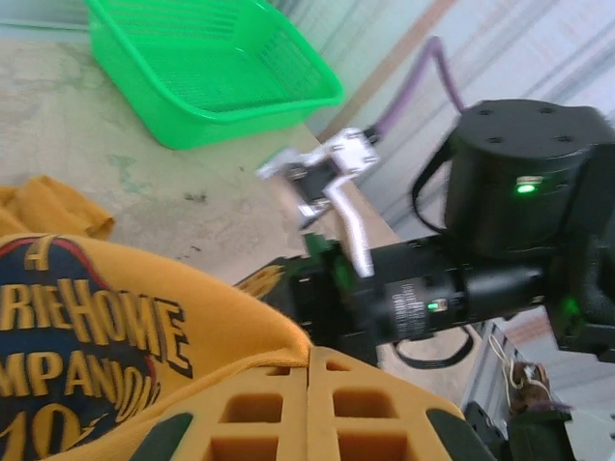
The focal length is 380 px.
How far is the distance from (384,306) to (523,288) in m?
0.079

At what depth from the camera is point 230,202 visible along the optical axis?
49.1 cm

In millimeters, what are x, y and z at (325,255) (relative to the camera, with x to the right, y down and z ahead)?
(10, 14, 217)

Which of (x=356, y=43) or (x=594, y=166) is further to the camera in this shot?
(x=356, y=43)

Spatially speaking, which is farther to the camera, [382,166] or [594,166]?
[382,166]

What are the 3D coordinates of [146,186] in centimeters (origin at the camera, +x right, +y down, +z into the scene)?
(-18.4, -5.1, 42.7)

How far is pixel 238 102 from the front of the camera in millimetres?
616

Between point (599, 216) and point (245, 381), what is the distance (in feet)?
0.592

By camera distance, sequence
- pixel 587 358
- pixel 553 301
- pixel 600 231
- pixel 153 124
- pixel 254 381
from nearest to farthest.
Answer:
pixel 254 381 → pixel 600 231 → pixel 553 301 → pixel 153 124 → pixel 587 358

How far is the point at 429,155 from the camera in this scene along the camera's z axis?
2.217 feet

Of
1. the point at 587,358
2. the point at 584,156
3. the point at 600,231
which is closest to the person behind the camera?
the point at 584,156

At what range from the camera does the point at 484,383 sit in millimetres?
594

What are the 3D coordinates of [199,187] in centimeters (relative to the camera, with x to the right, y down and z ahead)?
(-13.6, -5.3, 47.2)

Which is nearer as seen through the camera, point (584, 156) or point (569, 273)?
point (584, 156)

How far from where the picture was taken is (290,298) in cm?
20.0

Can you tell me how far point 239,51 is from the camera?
70.1 cm

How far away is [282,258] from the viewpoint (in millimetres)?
243

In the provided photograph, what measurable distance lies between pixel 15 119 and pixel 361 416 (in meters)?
0.460

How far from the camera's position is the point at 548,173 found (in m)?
0.154

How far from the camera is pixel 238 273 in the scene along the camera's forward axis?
43.7cm

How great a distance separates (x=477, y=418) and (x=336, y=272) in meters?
0.458

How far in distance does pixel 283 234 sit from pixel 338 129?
0.328 metres

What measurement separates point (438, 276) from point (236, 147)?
42.1 centimetres
